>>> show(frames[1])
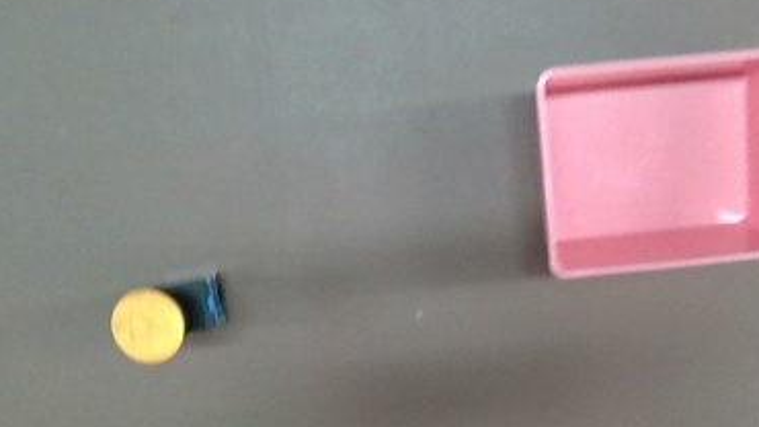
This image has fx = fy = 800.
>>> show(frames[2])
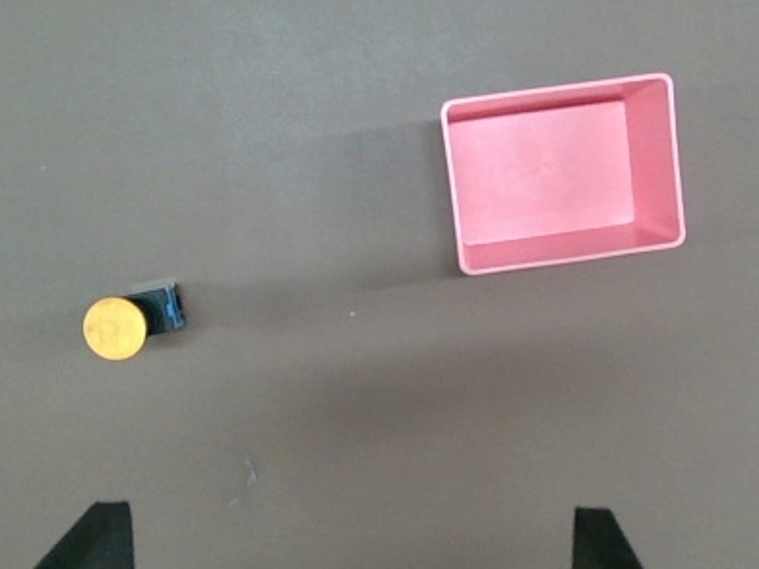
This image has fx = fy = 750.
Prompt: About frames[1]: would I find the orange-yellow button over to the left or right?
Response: left

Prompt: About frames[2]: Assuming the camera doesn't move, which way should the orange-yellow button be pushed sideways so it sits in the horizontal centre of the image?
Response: right

